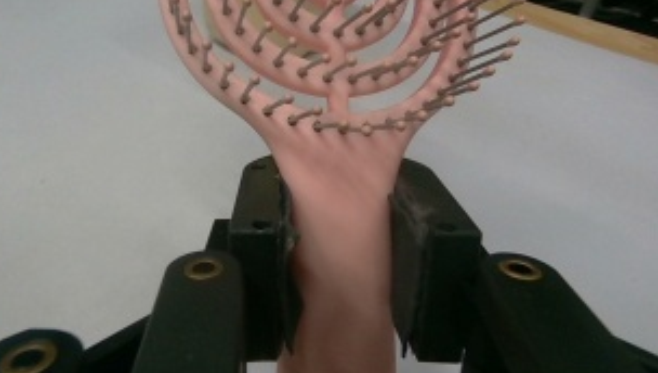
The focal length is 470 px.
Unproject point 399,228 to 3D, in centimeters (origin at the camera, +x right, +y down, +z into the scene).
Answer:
(1.3, 0.8, 8.8)

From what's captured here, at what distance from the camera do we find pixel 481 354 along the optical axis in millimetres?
74

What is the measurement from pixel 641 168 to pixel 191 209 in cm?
24.2

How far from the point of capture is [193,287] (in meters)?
0.067

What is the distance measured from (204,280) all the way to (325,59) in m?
0.043

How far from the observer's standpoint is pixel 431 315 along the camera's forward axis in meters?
0.079

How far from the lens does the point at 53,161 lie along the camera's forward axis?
236mm

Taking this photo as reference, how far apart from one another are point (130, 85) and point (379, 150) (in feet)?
0.814

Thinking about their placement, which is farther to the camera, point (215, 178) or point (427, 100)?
point (215, 178)

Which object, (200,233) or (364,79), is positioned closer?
(364,79)

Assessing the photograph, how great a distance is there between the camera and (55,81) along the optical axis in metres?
0.287

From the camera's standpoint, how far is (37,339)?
2.28 inches

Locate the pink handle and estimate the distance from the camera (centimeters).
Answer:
(338, 269), 9.0 centimeters

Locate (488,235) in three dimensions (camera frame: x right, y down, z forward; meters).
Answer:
(0.073, 0.022, 0.226)

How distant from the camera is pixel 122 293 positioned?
0.186 meters

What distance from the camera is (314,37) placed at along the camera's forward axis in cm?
8.3

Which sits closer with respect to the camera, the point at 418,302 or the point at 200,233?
the point at 418,302

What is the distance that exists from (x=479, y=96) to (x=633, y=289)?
0.476ft
